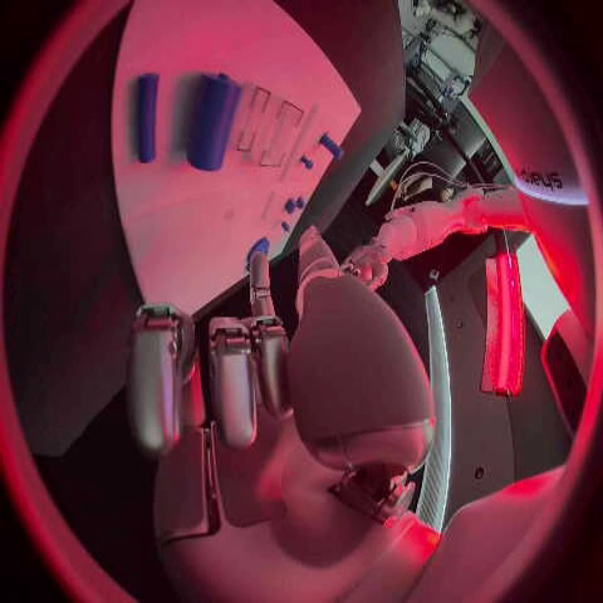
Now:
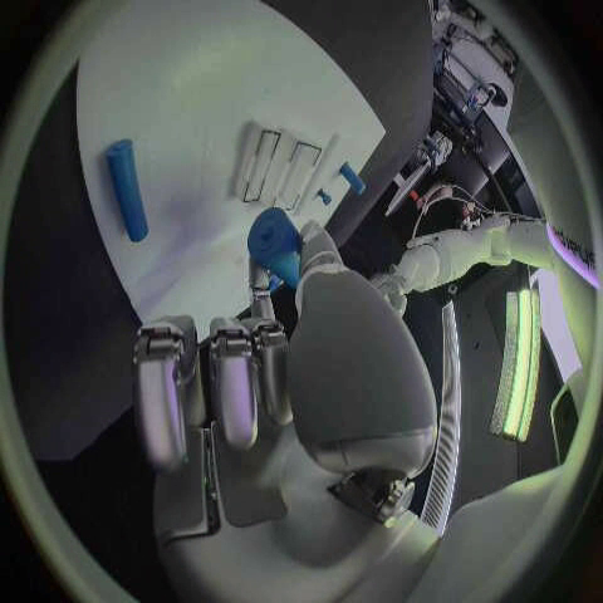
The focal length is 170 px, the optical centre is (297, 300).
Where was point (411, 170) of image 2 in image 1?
[389, 160]
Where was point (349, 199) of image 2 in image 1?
[331, 173]
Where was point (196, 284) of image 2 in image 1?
[189, 234]
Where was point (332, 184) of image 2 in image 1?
[314, 151]
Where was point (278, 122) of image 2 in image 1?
[268, 85]
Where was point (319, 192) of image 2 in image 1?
[303, 157]
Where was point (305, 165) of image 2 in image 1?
[290, 124]
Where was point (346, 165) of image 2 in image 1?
[326, 135]
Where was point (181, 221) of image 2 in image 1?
[184, 159]
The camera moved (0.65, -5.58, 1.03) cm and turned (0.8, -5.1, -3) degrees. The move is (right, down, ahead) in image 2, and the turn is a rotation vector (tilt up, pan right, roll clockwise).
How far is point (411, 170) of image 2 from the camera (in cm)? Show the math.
In image 1: (389, 160)
Lens distortion: too large to triangulate
Estimated depth ≈ 121.5 cm
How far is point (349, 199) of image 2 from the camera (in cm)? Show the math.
In image 1: (331, 173)
Lens distortion: too large to triangulate
Estimated depth ≈ 38.2 cm
